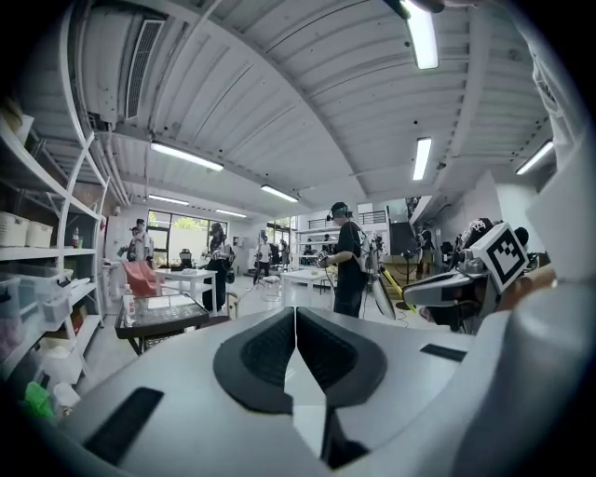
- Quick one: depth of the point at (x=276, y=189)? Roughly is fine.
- 311cm
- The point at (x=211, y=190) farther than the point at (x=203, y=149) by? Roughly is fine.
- 161cm
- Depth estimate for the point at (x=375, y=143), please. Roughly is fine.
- 192cm
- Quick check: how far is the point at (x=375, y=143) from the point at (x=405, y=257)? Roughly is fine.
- 222cm
